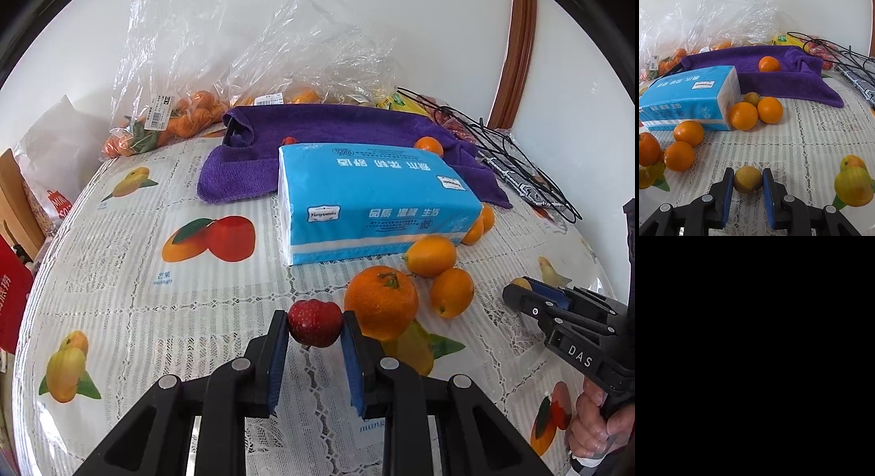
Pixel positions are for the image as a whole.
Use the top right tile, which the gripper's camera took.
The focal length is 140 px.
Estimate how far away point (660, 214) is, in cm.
5.4
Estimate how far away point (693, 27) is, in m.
0.325
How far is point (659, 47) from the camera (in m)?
0.313
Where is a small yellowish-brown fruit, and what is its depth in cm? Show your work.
Pixel: (748, 179)
Edge pixels: (748, 165), (748, 194)
Apparent size = 194 - 165 = 29 px
Physical size ≈ 2.3 cm
Distance from the camera = focal length * physical size / apparent size = 140 * 2.3 / 29 = 11.1 cm
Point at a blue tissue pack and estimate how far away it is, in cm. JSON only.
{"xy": [687, 99], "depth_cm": 14.0}
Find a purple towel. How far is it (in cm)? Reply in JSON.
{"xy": [790, 83], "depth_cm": 19.4}
